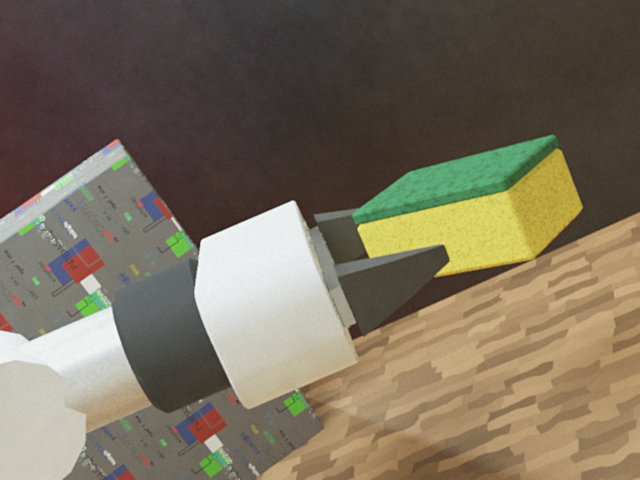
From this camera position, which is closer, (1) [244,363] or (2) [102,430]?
(1) [244,363]

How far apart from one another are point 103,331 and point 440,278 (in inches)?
21.16

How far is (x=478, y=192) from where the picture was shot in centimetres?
51.0

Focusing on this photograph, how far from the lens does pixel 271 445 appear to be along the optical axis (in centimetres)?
72.1

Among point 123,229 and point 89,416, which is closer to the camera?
point 89,416

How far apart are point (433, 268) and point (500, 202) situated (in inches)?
1.63

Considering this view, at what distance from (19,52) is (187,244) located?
39.2 cm

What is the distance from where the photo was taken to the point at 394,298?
0.490 metres

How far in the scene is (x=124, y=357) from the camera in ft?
1.739

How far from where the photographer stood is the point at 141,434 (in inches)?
27.50

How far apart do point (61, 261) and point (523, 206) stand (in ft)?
0.918

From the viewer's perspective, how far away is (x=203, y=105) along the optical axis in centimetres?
98.8

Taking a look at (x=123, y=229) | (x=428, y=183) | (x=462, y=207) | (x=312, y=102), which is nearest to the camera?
(x=462, y=207)

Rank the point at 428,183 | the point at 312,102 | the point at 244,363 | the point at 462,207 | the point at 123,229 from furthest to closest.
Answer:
the point at 312,102 → the point at 123,229 → the point at 428,183 → the point at 462,207 → the point at 244,363

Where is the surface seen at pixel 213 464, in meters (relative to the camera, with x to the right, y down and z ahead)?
(-0.064, 0.136, 0.715)

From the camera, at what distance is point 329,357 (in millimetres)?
489

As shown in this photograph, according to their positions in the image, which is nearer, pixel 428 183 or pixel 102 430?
pixel 428 183

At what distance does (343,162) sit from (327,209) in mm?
47

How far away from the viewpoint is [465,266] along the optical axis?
53.1 centimetres

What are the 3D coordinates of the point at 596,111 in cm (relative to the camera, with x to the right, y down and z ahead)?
(22.0, -10.2, 94.0)

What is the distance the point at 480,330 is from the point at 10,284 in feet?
0.917

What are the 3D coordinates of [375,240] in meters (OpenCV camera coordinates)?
(0.026, 0.000, 0.554)

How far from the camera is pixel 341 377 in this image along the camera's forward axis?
0.772 m
